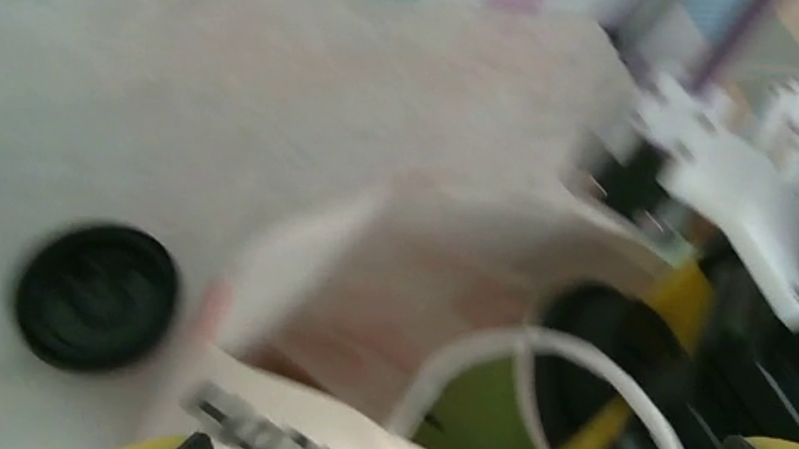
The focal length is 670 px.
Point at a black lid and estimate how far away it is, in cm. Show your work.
Pixel: (96, 295)
Opposite edges: (96, 225), (96, 369)
Size in pixels = 369 − 225 = 144 px
Actual size ≈ 8.7 cm
Depth = focal length × actual size ÷ size in pixels = 670 × 8.7 ÷ 144 = 40.5 cm
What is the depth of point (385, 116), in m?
0.622
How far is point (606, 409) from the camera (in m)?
0.210
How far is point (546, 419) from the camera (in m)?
0.216
